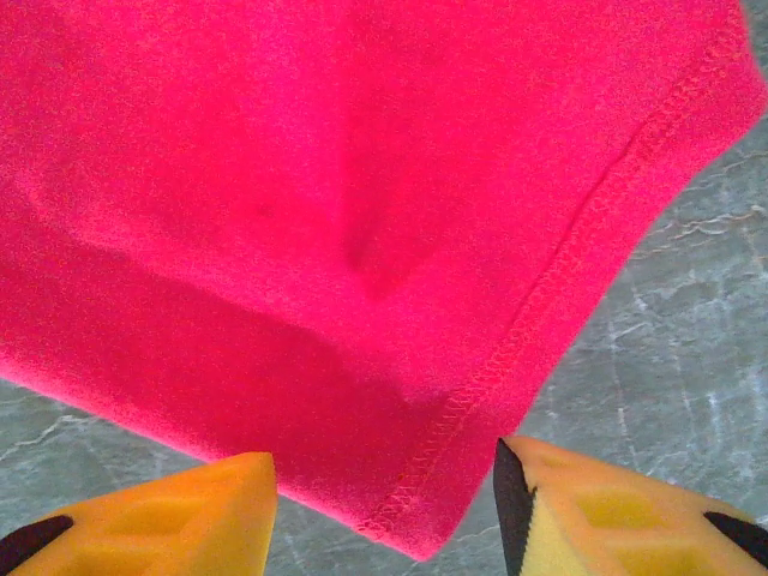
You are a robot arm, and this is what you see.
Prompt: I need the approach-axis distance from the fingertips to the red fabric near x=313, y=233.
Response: 3.1 centimetres along the approach axis.

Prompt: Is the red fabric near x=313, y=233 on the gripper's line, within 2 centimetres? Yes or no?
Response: no

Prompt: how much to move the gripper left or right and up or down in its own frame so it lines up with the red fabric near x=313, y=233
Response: Move 1.6 centimetres to the left and 3.7 centimetres up.

